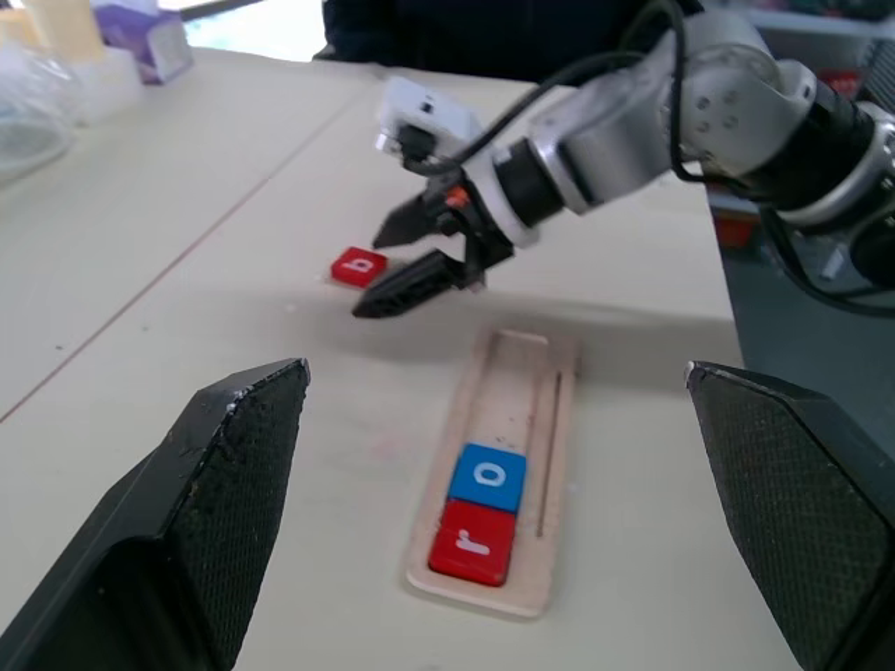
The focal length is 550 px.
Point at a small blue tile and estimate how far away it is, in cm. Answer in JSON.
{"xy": [490, 475], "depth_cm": 25.0}
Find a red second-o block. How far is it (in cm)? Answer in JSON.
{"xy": [358, 266], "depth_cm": 36.7}
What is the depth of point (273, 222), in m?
0.409
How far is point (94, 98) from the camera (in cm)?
51.1
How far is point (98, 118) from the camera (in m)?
0.524
